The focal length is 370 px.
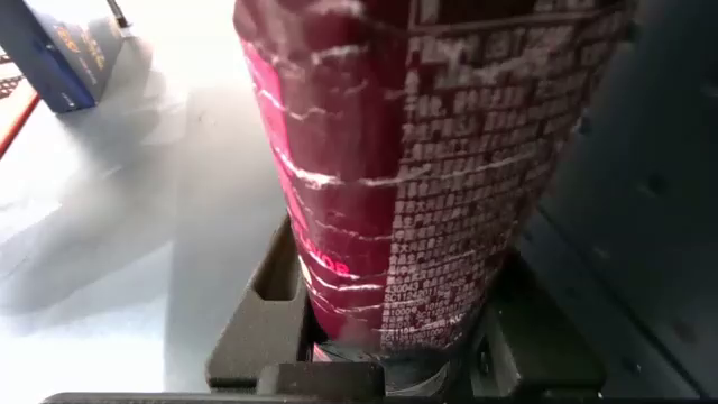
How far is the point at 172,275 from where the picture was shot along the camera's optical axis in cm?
19.3

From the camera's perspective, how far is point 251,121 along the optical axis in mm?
285

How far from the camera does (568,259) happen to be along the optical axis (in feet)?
0.38

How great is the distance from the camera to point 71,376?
0.526ft

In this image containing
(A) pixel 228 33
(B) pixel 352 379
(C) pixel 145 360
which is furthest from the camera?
(A) pixel 228 33

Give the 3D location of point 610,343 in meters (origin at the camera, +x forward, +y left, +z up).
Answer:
(0.106, -0.074, -0.042)

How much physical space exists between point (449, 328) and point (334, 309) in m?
0.03

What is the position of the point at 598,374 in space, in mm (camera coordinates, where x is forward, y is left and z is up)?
(68, -45, -32)

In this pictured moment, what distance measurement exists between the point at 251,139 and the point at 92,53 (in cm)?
19.6

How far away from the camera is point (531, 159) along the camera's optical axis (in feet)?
0.16

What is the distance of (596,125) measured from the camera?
0.309ft

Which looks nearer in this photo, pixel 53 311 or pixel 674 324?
pixel 674 324

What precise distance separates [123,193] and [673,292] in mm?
275

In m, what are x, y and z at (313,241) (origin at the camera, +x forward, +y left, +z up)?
(0.060, 0.007, -0.007)

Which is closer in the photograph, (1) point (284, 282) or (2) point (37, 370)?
(1) point (284, 282)

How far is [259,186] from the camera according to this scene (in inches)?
9.24

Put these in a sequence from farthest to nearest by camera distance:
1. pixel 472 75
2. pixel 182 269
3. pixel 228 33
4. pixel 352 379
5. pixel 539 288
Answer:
pixel 228 33, pixel 182 269, pixel 539 288, pixel 352 379, pixel 472 75

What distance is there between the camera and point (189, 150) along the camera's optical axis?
266 millimetres

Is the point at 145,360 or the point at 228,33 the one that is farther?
the point at 228,33

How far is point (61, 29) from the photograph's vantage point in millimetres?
292

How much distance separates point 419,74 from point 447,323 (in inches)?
2.19

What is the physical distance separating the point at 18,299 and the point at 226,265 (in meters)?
0.11
